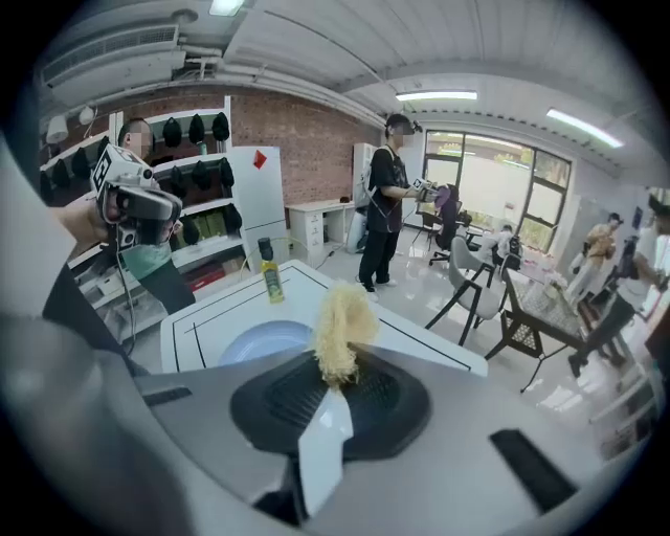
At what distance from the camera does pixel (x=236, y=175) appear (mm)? 1254 mm.
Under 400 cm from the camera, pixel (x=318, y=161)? Yes
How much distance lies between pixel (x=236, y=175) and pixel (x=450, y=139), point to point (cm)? Somewhere around 431.1 cm.
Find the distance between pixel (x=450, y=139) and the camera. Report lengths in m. Somewhere near 2.544 m.
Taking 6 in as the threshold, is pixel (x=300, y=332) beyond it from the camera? Yes
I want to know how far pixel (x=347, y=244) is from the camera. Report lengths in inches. Pixel (x=347, y=244) sits about 101.0 in away.
